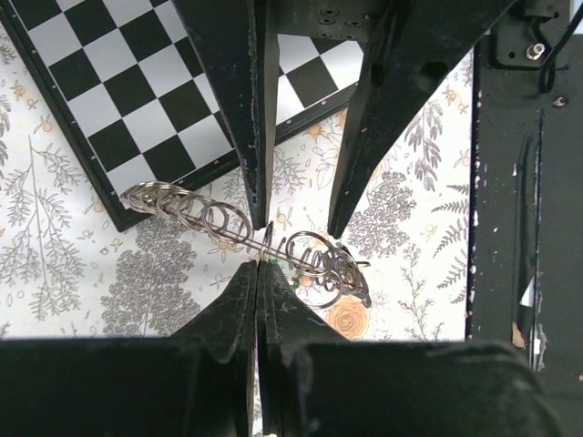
> Please report the distance between the lens and the spot at [374, 74]. Give it in cm.
11.1 cm
> Determine whether the spot at [388, 145] is positioned at a distance of less than 30 cm from the camera. (yes/no)
yes
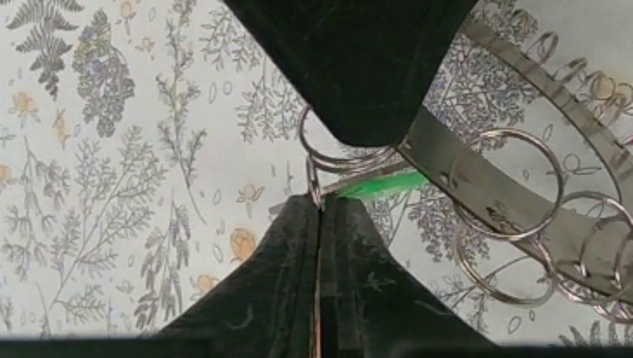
> Please report the distance between the lens and the spot at [592, 201]. Give it in cm.
28.3 cm
> Determine whether the spot at [421, 199] is positioned at a distance of less than 22 cm from the camera. (yes/no)
no
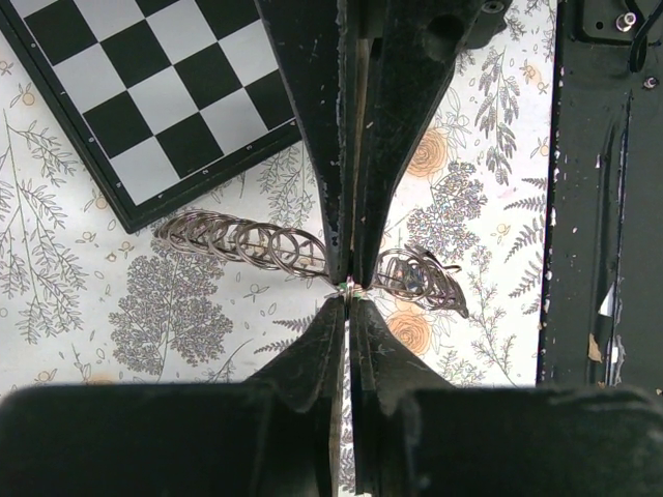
> Please report the distance between the lens and the spot at [377, 355]. Give it in cm.
9.2 cm
> Determine whether the spot at [308, 224] is positioned at a distance of less than 70 cm from the camera. (yes/no)
yes
